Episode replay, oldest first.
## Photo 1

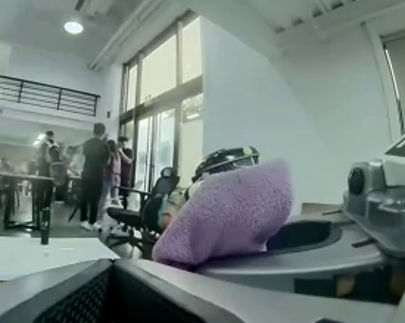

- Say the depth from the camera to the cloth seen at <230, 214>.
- roughly 0.13m
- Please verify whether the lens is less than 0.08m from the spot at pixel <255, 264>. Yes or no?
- no
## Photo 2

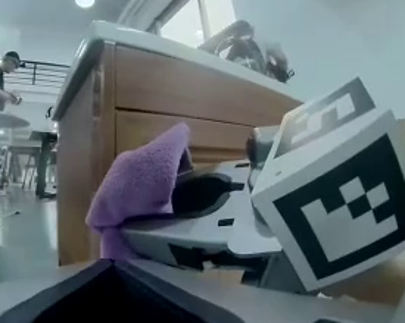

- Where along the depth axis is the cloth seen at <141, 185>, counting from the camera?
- roughly 0.16m
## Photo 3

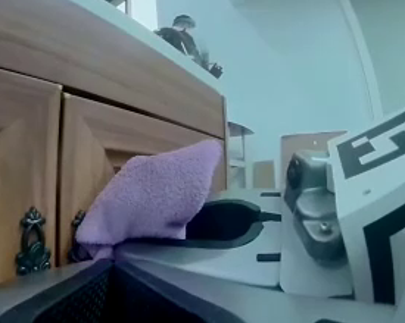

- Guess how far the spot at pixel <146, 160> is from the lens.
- roughly 0.13m
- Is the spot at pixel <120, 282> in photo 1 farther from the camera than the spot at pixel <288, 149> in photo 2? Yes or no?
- no
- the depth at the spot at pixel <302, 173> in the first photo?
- roughly 2.44m
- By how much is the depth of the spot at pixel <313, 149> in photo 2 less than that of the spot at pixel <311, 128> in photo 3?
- 2.11m
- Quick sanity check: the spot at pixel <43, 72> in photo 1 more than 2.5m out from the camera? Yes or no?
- yes
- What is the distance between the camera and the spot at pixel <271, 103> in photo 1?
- roughly 2.68m
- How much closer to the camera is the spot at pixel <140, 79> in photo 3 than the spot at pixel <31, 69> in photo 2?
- 3.94m
